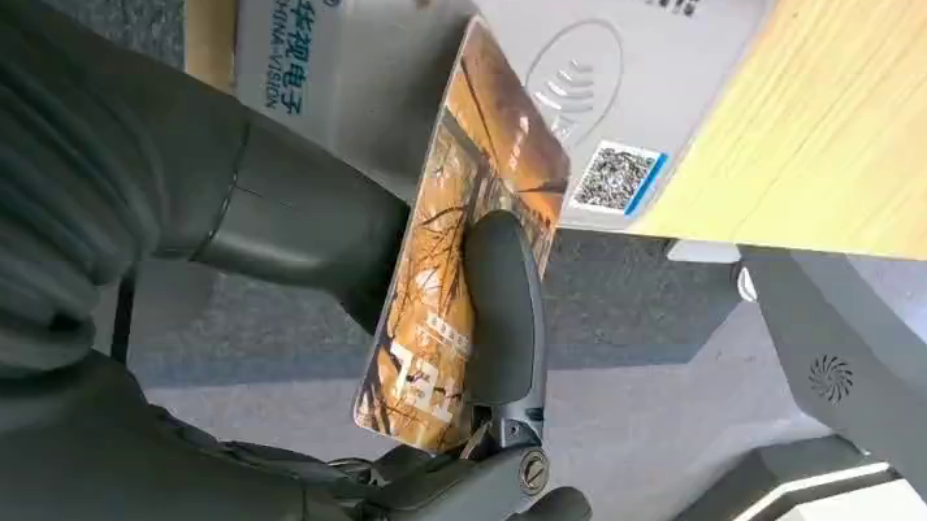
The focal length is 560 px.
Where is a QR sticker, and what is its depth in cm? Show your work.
Pixel: (624, 166)
Endpoints: (599, 211), (635, 146)
Size in pixels = sqrt((635 - 599)**2 + (211 - 146)**2) = 74 px
Physical size ~ 2.2 cm
Distance from the camera = focal length * physical size / size in pixels = 560 * 2.2 / 74 = 16.6 cm
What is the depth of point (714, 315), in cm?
181.8
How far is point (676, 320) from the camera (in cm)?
176.7
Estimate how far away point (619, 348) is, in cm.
177.5
